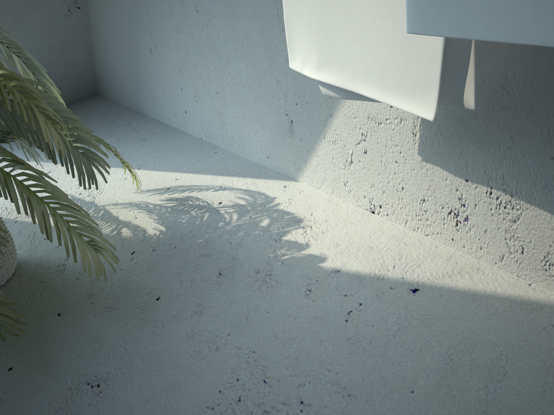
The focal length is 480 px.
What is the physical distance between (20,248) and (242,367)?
1.02m

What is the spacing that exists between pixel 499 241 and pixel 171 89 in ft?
5.13

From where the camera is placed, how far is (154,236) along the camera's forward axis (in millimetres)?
1576

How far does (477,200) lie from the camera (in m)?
1.15

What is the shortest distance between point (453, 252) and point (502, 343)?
0.31m

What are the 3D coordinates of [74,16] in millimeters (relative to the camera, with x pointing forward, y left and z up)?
(2465, 1041, 982)

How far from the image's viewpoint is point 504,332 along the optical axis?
1.03 meters

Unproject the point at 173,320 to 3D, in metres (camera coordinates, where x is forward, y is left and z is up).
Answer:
(1.24, 0.27, -0.29)

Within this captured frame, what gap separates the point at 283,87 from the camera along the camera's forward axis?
1.52 meters

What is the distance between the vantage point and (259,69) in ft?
5.18

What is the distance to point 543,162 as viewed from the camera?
3.20ft

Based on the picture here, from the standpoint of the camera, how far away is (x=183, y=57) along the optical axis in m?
1.94

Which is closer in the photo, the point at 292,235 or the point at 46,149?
the point at 46,149

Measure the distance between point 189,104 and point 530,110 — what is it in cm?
148

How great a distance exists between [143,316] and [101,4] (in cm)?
173

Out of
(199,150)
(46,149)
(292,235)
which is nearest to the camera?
(46,149)

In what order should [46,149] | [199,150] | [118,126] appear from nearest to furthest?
[46,149], [199,150], [118,126]

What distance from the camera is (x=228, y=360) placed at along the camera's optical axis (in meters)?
1.10

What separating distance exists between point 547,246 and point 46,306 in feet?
4.29

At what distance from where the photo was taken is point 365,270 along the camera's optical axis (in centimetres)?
127

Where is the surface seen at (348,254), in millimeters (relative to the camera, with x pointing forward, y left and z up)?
(1334, -198, -132)

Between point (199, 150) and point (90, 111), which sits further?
point (90, 111)
